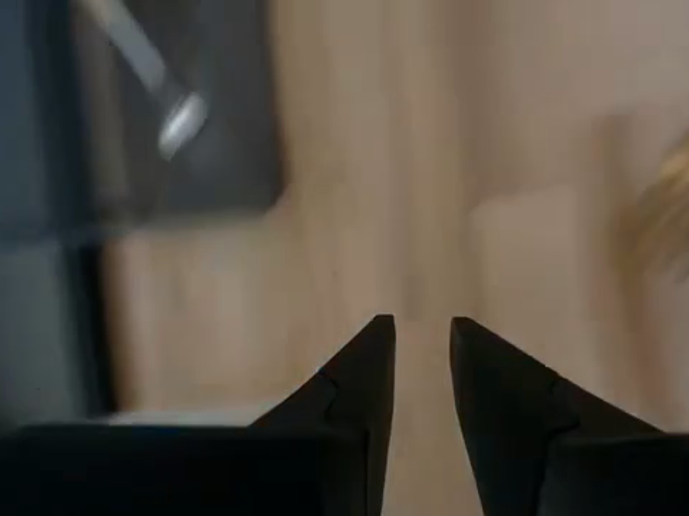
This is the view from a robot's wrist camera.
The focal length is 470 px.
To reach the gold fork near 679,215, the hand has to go right.
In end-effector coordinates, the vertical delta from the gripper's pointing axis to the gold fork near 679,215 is 1.4 centimetres up.
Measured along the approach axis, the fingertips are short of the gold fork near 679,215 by 6.9 centimetres.
